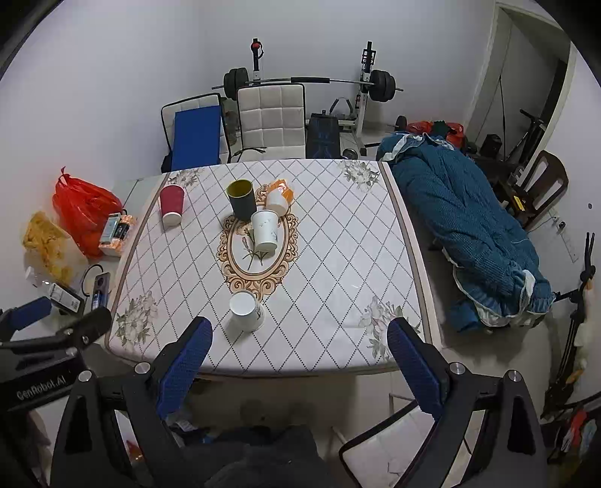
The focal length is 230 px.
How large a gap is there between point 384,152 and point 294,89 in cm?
91.1

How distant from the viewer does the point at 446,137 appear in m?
1.80

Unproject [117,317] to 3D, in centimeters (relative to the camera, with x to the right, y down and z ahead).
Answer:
(-50.3, 17.3, 48.4)

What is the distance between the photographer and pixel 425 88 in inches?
69.09

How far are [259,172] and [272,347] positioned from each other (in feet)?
1.88

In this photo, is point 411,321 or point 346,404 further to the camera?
point 346,404

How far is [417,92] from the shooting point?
1813mm

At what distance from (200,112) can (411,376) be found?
146.7cm

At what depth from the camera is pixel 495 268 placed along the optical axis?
822 mm

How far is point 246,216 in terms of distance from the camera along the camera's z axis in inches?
24.60

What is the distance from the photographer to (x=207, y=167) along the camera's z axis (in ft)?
2.60

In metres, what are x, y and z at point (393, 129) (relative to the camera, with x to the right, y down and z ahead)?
(1.130, -1.483, 2.282)

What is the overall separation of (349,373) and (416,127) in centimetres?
240.7

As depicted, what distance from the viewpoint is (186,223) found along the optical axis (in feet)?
2.13

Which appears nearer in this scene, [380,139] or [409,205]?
[409,205]

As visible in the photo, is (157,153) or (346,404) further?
(157,153)

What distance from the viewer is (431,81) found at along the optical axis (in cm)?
165.8

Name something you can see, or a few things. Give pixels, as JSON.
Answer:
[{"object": "doorway", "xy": [526, 75]}]
